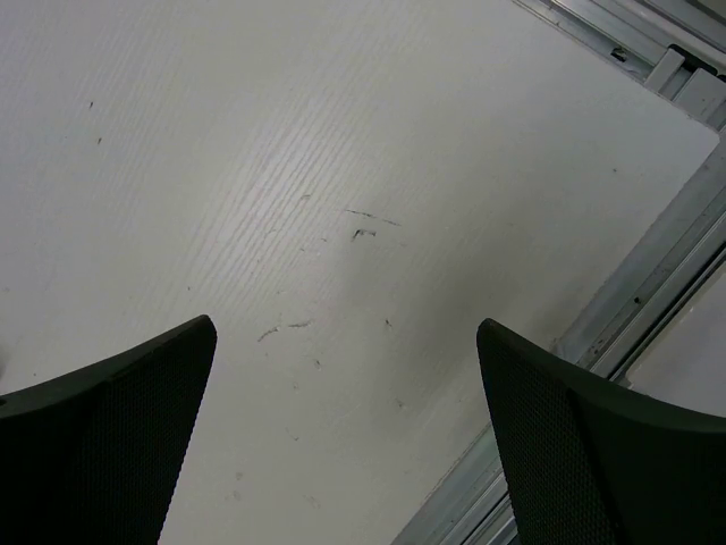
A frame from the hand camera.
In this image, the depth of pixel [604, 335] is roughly twenty-four centimetres.
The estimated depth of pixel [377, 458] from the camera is twenty-seven centimetres.
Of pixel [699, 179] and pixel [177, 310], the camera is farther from pixel [177, 310].
